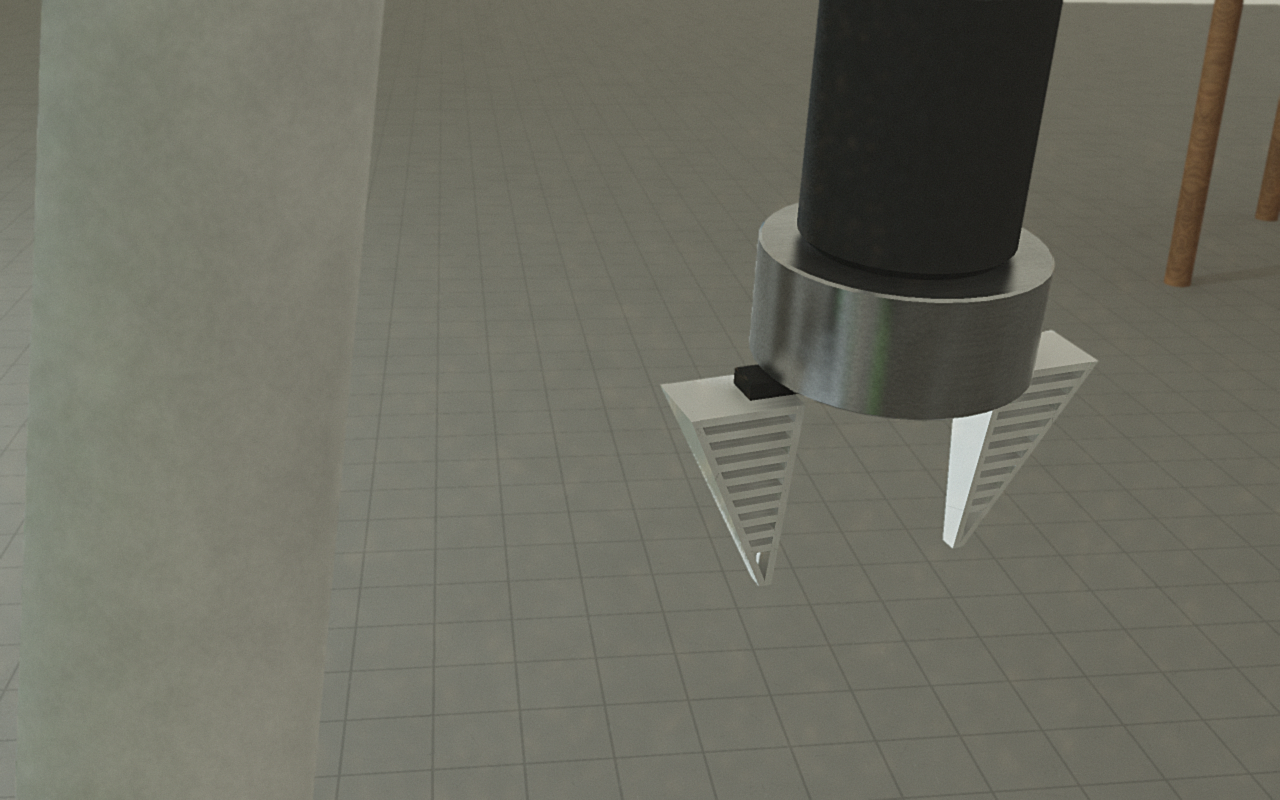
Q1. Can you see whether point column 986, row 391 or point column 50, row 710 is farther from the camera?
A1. point column 986, row 391

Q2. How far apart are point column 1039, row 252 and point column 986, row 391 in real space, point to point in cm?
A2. 4.7 centimetres

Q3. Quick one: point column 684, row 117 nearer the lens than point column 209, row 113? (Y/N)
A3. N

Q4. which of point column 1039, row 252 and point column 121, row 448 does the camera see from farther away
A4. point column 1039, row 252

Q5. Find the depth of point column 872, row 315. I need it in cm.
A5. 35.4 centimetres

